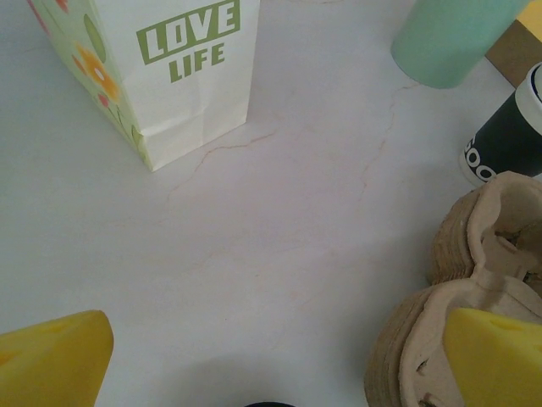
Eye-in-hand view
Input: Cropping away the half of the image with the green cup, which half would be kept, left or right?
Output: Left
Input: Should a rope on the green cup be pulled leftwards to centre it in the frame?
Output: Yes
